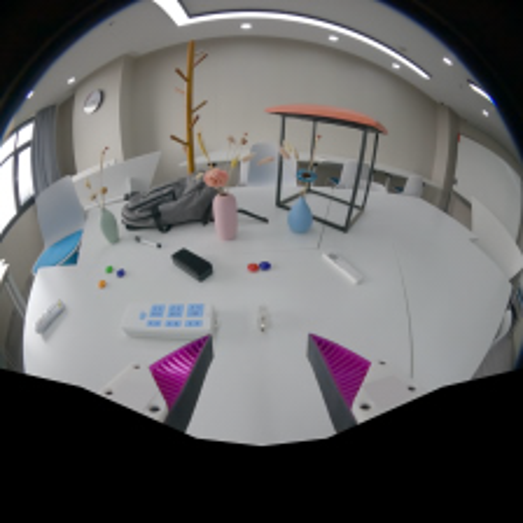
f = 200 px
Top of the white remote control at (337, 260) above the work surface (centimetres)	1.6
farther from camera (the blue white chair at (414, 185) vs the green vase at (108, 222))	blue white chair
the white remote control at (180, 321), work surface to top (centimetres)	3.5
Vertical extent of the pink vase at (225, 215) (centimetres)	15.3
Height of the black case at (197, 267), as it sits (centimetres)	3.3
